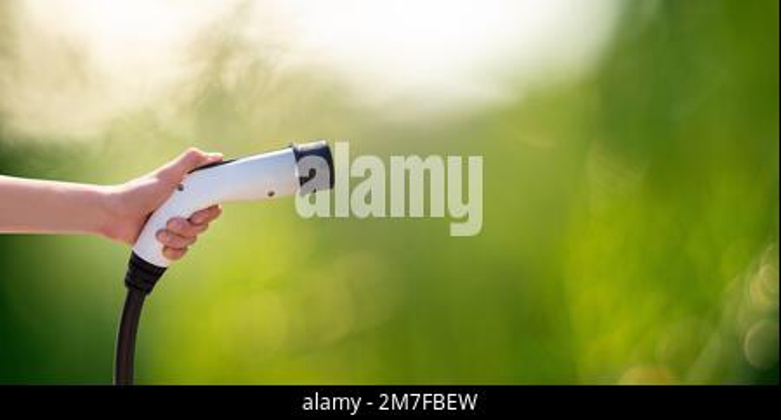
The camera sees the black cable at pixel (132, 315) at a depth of 1.4 meters.
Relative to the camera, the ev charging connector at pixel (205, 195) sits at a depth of 1.4 meters.
